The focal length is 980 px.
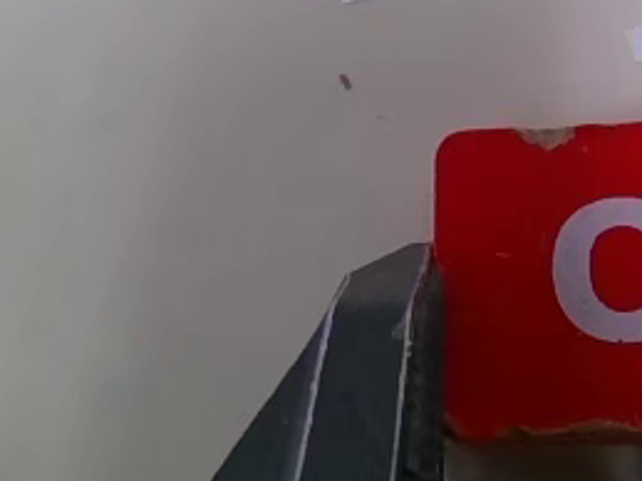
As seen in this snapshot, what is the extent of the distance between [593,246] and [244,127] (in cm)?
5.1

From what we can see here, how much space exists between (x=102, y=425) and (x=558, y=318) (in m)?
0.055

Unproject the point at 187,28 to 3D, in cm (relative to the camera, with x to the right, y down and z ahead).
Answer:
(-1.8, -2.9, 13.4)

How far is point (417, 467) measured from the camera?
71 millimetres

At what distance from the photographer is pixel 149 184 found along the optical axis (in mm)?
127

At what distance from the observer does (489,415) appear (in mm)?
94

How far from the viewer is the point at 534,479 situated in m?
0.101

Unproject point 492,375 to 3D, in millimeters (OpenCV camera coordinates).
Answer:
(17, 13, 94)

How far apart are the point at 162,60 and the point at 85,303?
1.34 inches

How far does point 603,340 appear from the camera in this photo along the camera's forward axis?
3.63 inches

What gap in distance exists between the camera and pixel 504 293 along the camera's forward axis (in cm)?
9.6

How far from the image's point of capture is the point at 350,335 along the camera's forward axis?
0.079m

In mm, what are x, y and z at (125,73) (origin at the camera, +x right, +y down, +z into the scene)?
(-26, -22, 133)

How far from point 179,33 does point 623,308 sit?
72mm

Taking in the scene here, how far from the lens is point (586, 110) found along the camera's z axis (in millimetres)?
116

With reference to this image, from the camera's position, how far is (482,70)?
4.79 inches
